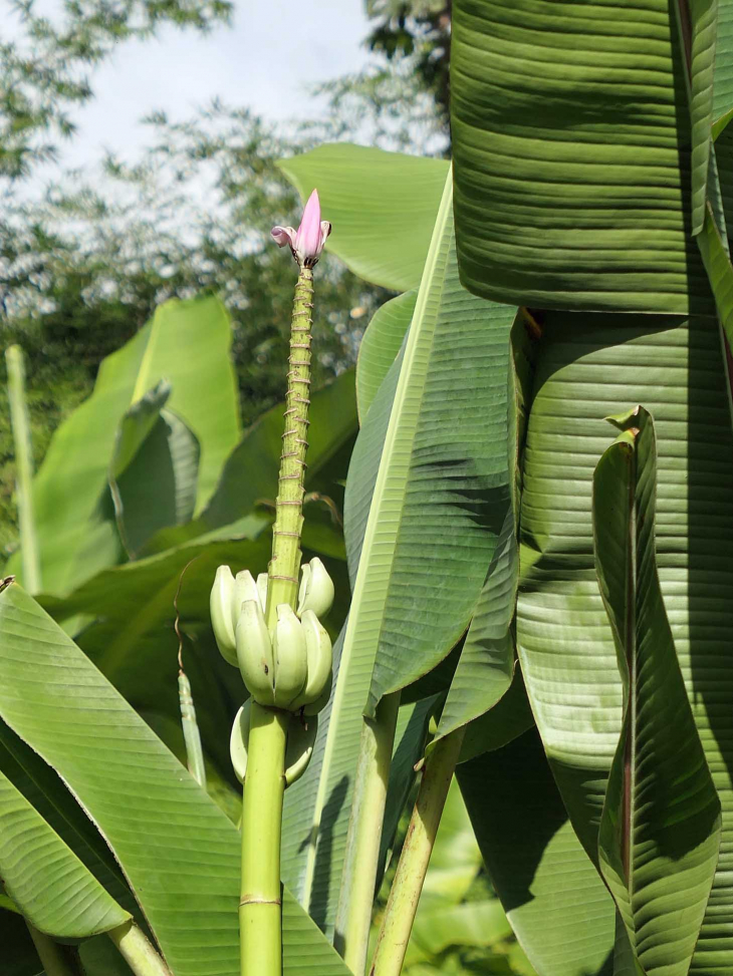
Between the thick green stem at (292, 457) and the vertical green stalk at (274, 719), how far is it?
approximately 17.7 cm

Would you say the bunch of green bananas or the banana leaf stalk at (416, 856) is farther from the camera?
the banana leaf stalk

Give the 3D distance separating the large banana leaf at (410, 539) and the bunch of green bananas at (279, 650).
approximately 28.4 cm

